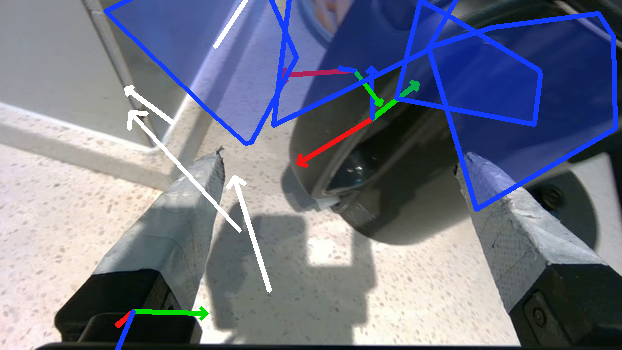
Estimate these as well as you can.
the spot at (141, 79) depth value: 7.3 in
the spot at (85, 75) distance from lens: 6.9 in
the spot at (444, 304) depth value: 10.8 in
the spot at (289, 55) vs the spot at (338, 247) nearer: the spot at (338, 247)
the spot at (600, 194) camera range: 14.5 in
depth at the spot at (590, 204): 13.1 in
